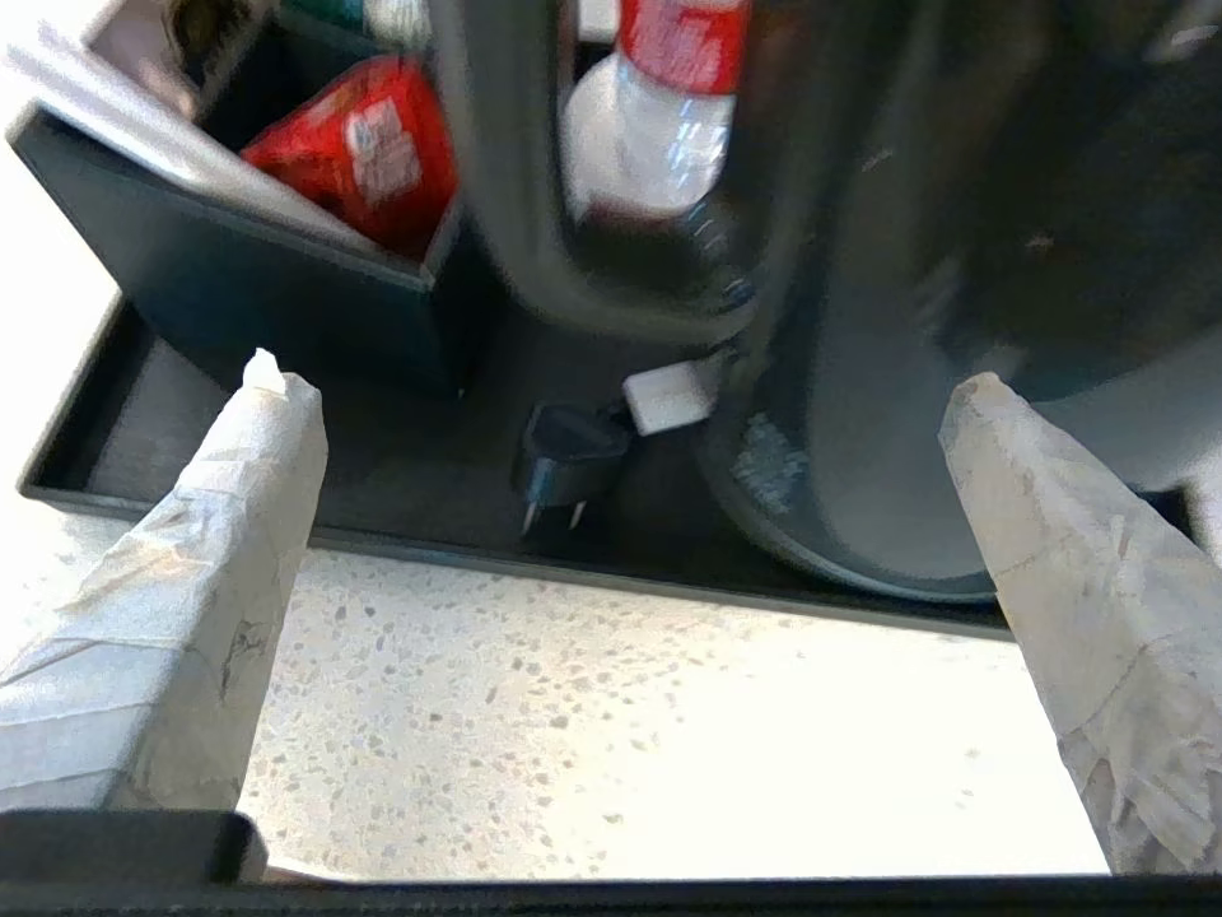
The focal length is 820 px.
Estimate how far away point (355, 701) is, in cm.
21.4
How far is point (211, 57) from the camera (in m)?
0.270
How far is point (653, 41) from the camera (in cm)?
25.4
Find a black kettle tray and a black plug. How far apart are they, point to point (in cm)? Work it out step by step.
Black kettle tray: pixel (416, 504), depth ~ 24.2 cm
Black plug: pixel (574, 437), depth ~ 23.3 cm
Difference across the image ~ 5.1 cm
Depth difference = 24.2 - 23.3 = 0.9 cm
Straight-line distance = sqrt(difference across the image**2 + depth difference**2) = sqrt(5.1**2 + 0.9**2) = 5.2 cm
